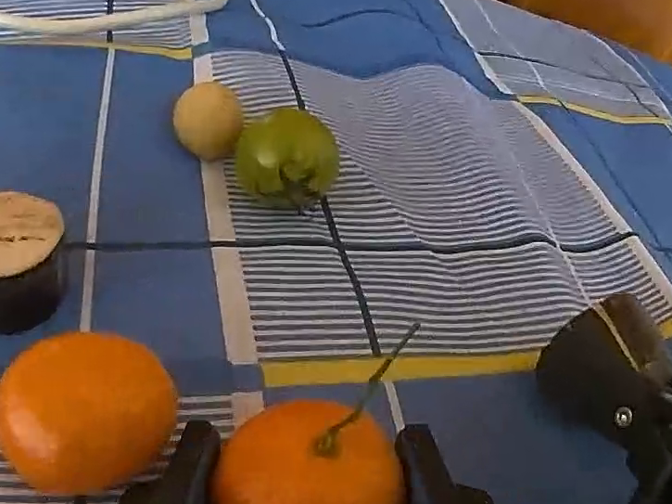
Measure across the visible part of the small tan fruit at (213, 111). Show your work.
True size ≈ 2.6 cm
Edges: (187, 151), (229, 89)
Size in pixels = √((229 − 187)² + (151 − 89)²) = 75 px
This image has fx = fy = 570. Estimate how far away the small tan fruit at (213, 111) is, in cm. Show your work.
Distance = focal length × true size / size in pixels = 570 × 2.6 / 75 = 19.8 cm
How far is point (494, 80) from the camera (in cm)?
28.4
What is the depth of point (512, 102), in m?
0.272
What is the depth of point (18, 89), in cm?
18.4
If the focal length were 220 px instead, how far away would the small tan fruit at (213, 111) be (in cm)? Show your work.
Distance = focal length × true size / size in pixels = 220 × 2.6 / 75 = 7.6 cm
